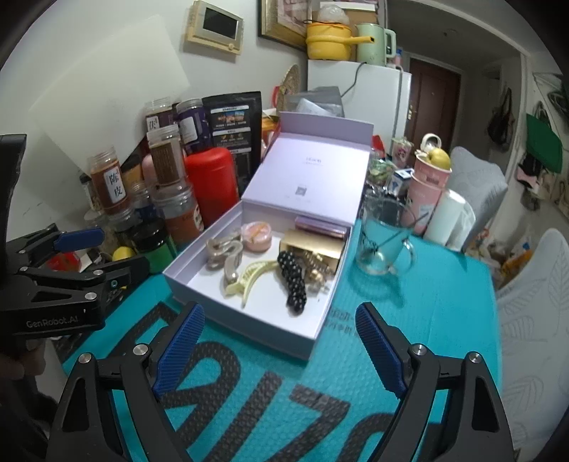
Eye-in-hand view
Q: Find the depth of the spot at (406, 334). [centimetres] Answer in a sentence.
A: The spot at (406, 334) sits about 25.2 centimeters away.
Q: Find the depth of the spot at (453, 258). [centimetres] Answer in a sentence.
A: The spot at (453, 258) sits about 35.3 centimeters away.
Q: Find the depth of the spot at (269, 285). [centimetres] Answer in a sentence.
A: The spot at (269, 285) sits about 32.5 centimeters away.
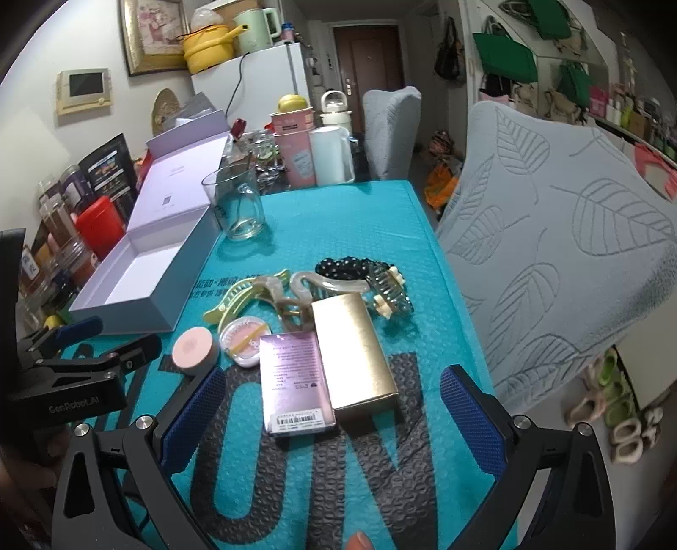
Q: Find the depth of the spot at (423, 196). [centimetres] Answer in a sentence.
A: The spot at (423, 196) sits about 187.1 centimeters away.
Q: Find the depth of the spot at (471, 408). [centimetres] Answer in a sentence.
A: The spot at (471, 408) sits about 7.7 centimeters away.
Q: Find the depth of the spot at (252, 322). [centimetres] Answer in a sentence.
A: The spot at (252, 322) sits about 24.8 centimeters away.
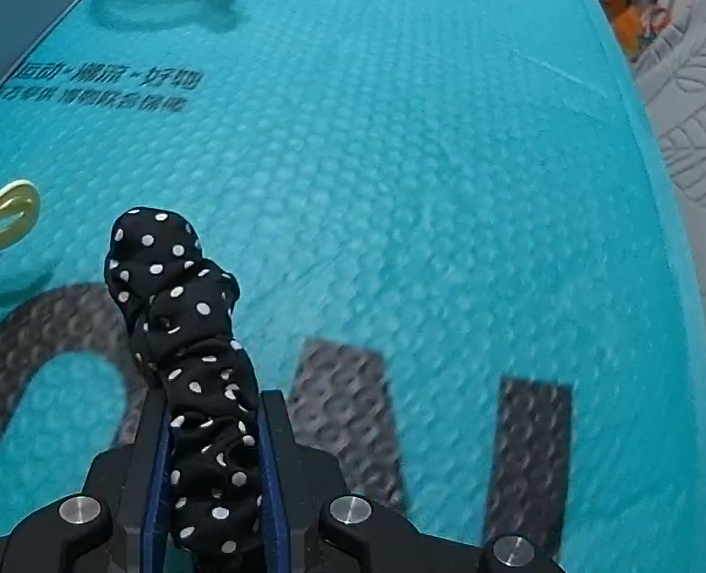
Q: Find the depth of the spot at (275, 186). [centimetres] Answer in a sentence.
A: The spot at (275, 186) sits about 19.2 centimeters away.
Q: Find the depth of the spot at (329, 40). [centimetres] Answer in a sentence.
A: The spot at (329, 40) sits about 25.4 centimeters away.
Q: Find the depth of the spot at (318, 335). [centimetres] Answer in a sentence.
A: The spot at (318, 335) sits about 16.0 centimeters away.
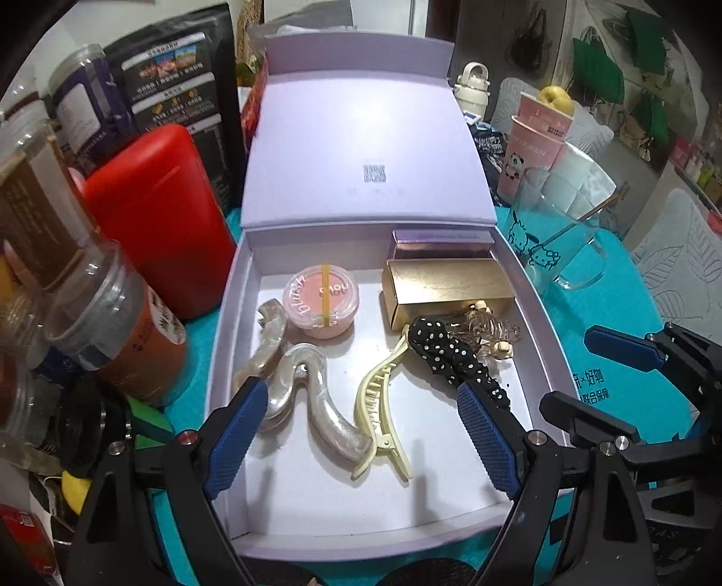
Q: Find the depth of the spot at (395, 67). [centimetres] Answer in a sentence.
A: The spot at (395, 67) sits about 24.0 centimeters away.
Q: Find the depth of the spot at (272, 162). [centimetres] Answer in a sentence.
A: The spot at (272, 162) sits about 21.0 centimeters away.
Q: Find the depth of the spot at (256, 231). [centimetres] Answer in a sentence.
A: The spot at (256, 231) sits about 20.2 centimeters away.
